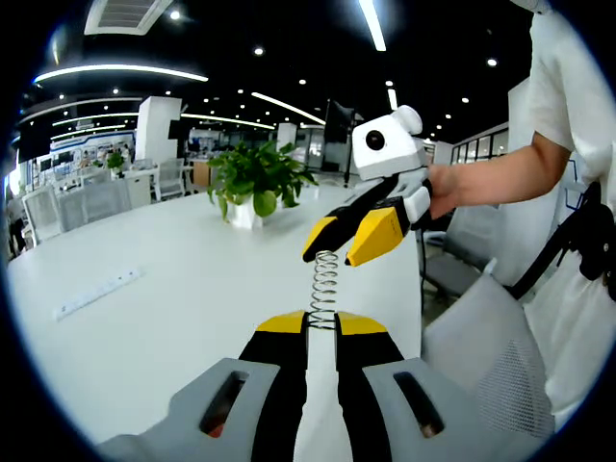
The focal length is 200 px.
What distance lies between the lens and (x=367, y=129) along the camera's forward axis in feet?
0.651

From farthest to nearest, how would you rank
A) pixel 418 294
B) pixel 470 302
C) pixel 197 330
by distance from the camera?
pixel 418 294 → pixel 197 330 → pixel 470 302

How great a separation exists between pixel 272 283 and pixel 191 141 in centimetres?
637.5

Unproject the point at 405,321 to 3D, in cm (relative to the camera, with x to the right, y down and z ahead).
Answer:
(17.3, 18.7, 33.6)

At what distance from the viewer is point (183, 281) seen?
1.183 ft

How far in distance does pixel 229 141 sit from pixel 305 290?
6552 millimetres

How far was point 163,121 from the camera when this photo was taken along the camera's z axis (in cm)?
377.3

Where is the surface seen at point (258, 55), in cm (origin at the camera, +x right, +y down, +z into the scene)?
(-108.8, -321.1, 273.6)

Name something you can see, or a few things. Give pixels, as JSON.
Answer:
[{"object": "spring", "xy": [324, 281]}]

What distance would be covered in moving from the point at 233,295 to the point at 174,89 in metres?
5.997

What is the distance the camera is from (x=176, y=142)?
4349 mm

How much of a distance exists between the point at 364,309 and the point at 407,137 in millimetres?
319

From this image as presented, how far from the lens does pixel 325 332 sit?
1.004ft

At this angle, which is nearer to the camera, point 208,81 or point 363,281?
point 363,281

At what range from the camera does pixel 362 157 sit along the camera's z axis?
21.6 cm

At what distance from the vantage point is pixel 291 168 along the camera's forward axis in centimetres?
64.0

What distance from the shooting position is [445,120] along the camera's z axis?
430.7cm

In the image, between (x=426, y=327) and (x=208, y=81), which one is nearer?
(x=426, y=327)
